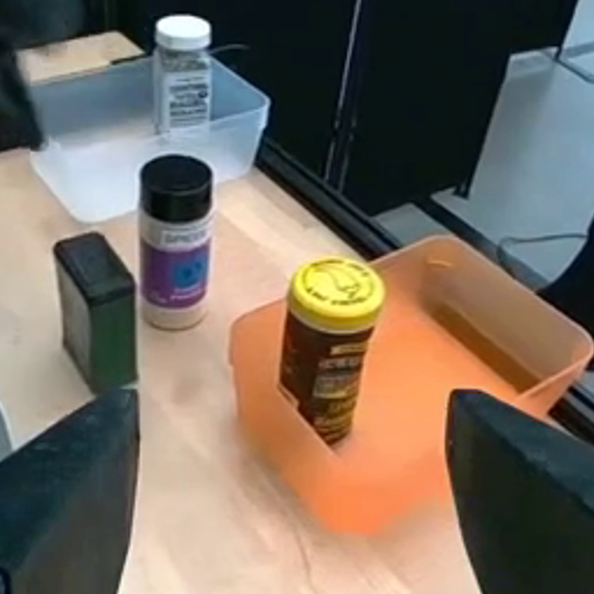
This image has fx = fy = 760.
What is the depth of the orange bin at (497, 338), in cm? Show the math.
Actual size ≈ 20.0 cm
Edges: (252, 448), (563, 316)
Size in pixels = √((563 − 252)² + (448 − 316)²) = 338 px
Distance = focal length × actual size / size in pixels = 760 × 20.0 / 338 = 45.0 cm
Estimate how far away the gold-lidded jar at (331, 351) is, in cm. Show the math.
Actual size ≈ 4.4 cm
Edges: (284, 339), (365, 360)
Size in pixels = √((365 − 284)² + (360 − 339)²) = 84 px
Distance = focal length × actual size / size in pixels = 760 × 4.4 / 84 = 39.8 cm
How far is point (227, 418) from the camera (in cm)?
45.8
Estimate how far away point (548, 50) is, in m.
2.999
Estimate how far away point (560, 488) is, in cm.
7.5
